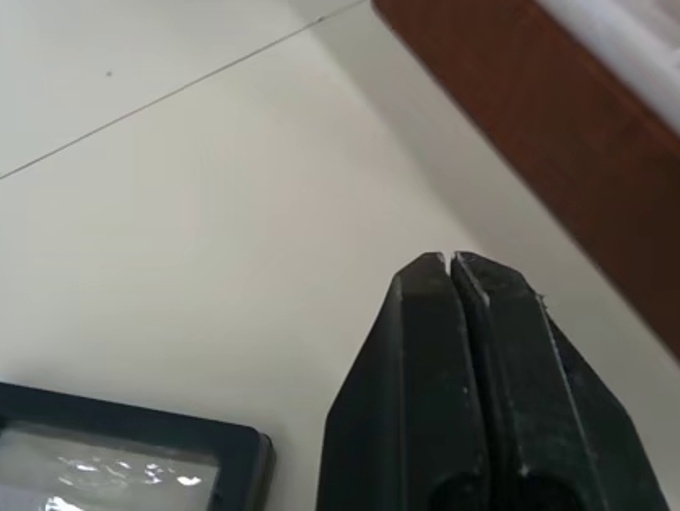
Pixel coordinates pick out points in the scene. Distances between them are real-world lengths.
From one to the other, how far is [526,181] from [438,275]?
0.323ft

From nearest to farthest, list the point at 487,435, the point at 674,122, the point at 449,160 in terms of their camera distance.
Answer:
1. the point at 487,435
2. the point at 674,122
3. the point at 449,160

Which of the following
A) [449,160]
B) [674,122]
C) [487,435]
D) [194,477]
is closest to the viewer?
[487,435]

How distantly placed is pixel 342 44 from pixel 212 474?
138 mm

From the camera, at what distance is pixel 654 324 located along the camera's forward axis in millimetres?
146

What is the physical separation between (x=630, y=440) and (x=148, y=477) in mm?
106

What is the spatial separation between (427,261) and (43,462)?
103 millimetres

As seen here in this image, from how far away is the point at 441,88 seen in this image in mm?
190

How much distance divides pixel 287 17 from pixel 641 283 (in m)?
0.146

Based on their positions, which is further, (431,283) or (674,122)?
(674,122)

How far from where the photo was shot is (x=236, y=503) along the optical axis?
0.128 m

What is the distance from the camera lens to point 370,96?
0.198 metres

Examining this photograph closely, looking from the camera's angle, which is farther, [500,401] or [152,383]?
[152,383]

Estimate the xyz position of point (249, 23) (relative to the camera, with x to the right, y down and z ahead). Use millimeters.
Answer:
(-31, -80, 219)

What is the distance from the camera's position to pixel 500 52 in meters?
0.149

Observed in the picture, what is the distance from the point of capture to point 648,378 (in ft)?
0.483

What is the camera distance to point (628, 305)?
0.153 meters

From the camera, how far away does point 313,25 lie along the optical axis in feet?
0.707

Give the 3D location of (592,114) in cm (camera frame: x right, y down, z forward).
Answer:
(5.2, -2.9, 12.8)

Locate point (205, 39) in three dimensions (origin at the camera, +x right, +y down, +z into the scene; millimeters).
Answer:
(-45, -73, 217)

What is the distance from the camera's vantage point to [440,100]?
0.194m

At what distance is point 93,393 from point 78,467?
0.021 metres

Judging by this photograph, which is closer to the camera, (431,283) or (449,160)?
(431,283)
